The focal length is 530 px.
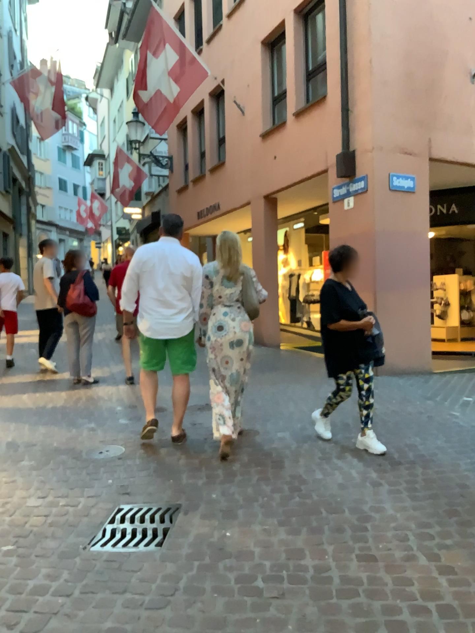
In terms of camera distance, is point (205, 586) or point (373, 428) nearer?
point (205, 586)

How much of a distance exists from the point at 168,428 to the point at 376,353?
1.67 meters

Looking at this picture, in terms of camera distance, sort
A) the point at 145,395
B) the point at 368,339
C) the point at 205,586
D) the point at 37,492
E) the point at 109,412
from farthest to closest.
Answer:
the point at 109,412 → the point at 145,395 → the point at 368,339 → the point at 37,492 → the point at 205,586

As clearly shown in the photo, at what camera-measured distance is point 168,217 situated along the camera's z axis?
13.6 feet

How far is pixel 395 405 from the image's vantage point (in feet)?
15.7

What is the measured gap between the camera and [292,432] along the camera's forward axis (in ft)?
13.8

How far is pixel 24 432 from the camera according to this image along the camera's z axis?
14.0ft

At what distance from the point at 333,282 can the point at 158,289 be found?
130 centimetres

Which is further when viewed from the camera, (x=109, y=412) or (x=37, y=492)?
(x=109, y=412)

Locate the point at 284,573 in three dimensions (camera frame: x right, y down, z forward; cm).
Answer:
(20, 113, 227)

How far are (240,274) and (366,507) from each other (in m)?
1.91

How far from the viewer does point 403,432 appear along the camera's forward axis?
407 centimetres

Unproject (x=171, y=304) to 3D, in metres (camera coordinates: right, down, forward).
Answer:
(-0.49, -0.04, 4.00)

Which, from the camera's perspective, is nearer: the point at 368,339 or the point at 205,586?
the point at 205,586

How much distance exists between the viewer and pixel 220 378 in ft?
13.2

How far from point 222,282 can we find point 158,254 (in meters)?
0.53

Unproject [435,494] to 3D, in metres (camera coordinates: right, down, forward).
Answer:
(1.12, 1.04, 2.99)

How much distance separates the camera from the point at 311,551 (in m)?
2.44

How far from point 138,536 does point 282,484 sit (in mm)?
975

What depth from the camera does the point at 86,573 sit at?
232 centimetres

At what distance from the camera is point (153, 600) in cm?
212

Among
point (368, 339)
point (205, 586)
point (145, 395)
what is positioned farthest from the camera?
point (145, 395)

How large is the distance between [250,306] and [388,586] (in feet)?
7.57
